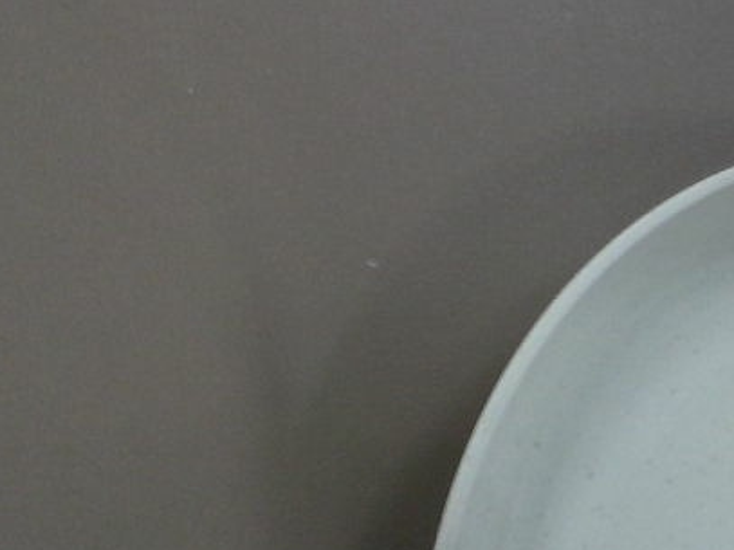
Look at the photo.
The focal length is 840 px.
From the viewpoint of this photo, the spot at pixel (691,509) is 17 centimeters away.
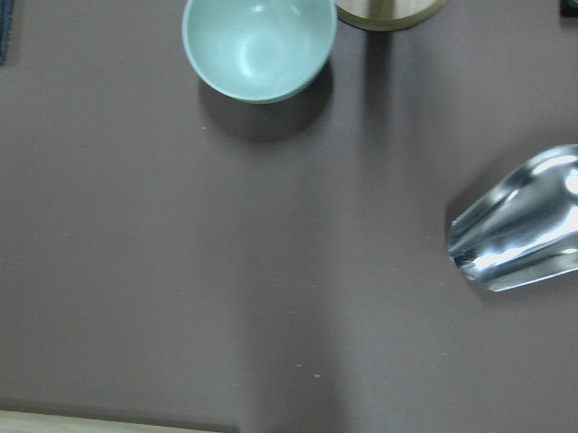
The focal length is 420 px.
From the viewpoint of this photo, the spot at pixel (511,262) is 35 centimeters away.
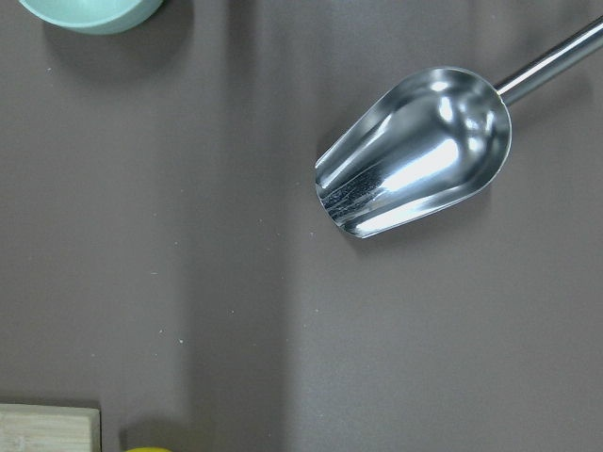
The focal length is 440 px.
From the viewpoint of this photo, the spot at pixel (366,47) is 35 centimeters away.
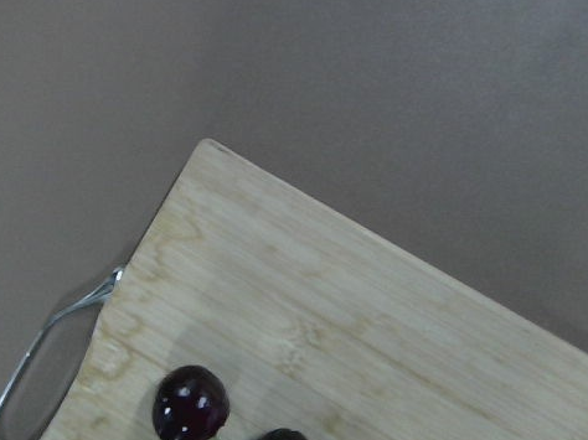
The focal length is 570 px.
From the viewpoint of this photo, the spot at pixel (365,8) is 24 centimeters away.
